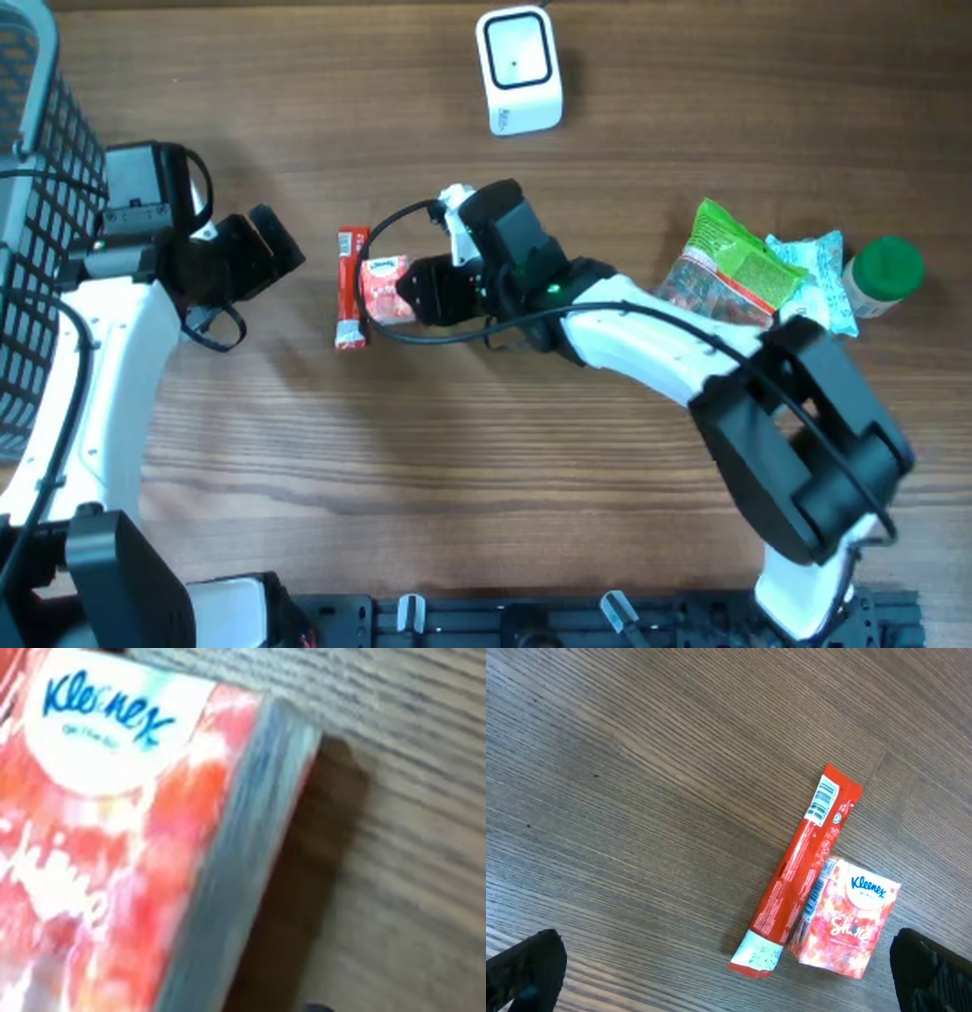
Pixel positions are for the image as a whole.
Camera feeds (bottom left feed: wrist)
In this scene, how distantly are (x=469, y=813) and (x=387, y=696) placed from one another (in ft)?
0.081

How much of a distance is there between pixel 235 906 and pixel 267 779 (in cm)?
2.2

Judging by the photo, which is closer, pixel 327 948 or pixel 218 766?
pixel 218 766

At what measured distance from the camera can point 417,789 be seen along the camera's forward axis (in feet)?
0.483

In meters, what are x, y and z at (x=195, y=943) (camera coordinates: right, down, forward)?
(-0.008, 0.018, 0.135)

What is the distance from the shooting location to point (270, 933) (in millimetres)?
155

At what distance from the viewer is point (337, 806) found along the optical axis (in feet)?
0.500

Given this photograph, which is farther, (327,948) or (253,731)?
(327,948)

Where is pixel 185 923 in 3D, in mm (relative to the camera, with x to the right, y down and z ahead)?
(-10, 15, 131)

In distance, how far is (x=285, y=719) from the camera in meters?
0.135

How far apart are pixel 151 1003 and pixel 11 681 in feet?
0.262

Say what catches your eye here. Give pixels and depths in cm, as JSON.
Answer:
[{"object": "tissue pack", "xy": [113, 886], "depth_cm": 13.4}]

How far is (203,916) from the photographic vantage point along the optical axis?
134mm

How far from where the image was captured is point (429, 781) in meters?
0.146

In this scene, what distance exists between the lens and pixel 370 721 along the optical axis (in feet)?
0.496

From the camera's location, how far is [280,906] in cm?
15.5
